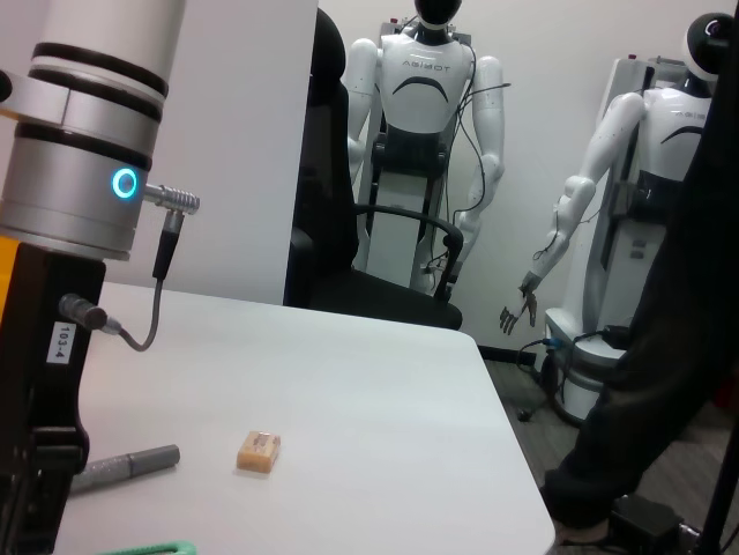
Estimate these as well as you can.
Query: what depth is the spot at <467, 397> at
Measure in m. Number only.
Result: 0.630
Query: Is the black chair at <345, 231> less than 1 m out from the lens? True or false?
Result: false
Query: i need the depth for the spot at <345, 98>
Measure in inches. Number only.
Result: 81.5
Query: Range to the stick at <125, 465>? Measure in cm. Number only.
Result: 42.5
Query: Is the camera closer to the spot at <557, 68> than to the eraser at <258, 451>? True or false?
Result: false
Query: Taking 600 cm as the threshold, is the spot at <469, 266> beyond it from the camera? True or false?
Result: false
